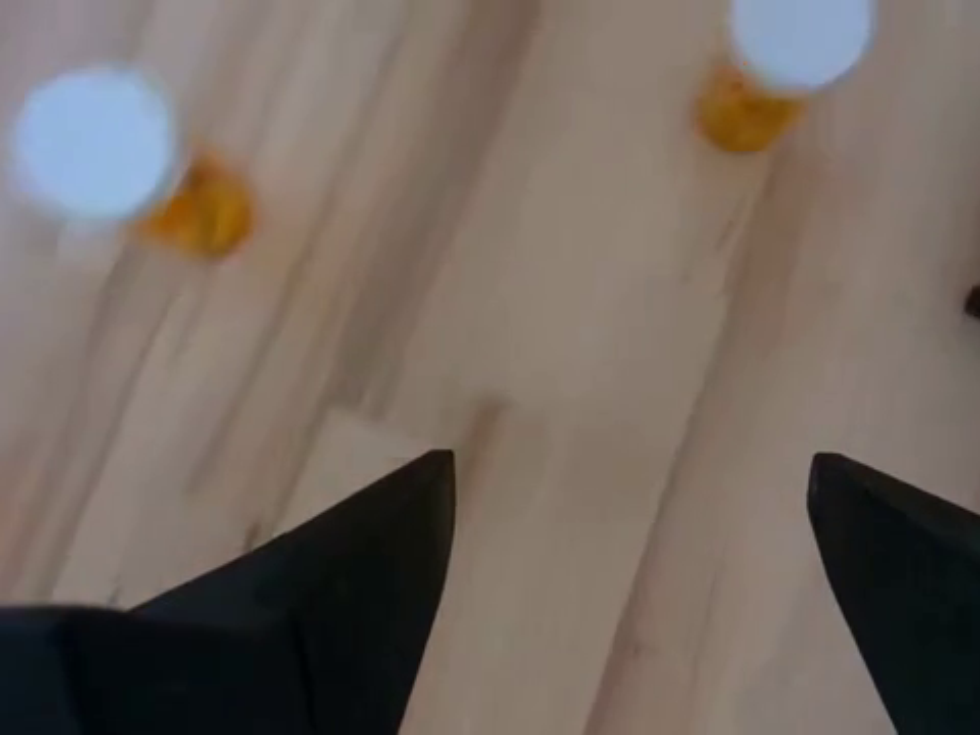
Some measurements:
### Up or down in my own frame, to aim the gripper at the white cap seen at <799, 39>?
up

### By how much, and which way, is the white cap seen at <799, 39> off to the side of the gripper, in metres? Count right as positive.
0.057

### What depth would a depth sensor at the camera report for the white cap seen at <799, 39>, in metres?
0.207

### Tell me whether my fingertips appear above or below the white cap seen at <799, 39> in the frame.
below

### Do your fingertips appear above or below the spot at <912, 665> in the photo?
above

